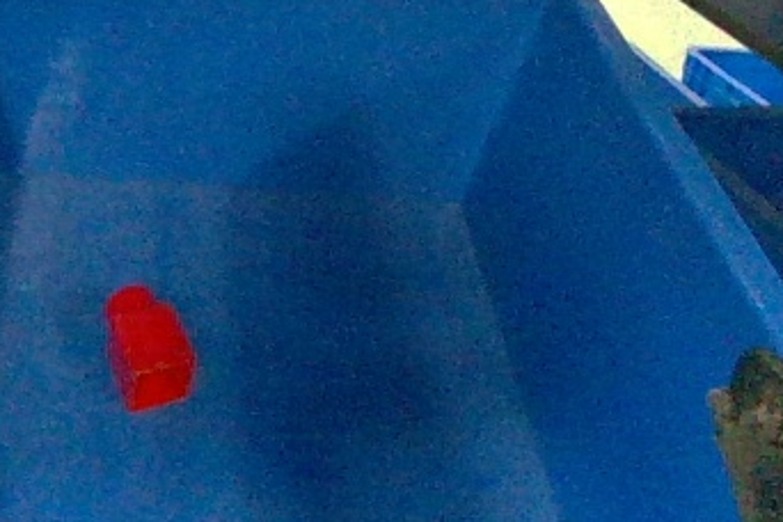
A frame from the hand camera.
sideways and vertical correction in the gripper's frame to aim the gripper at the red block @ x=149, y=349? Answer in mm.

left: 65 millimeters, then down: 235 millimeters

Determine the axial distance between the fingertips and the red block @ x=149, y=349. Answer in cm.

26 centimeters

